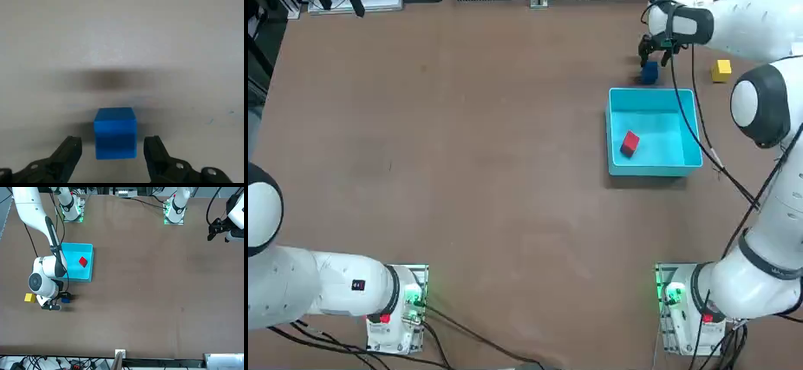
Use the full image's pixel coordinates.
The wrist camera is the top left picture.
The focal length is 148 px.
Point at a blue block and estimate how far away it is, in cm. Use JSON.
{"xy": [115, 132], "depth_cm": 16.5}
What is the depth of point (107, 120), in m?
0.164
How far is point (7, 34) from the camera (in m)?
0.184
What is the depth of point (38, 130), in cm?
20.9
